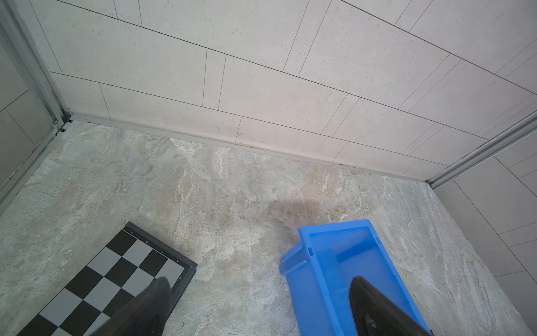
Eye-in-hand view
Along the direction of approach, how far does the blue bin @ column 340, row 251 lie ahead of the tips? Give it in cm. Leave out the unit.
21.3
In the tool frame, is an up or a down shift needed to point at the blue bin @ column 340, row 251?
down
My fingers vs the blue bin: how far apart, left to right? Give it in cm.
15.8 right
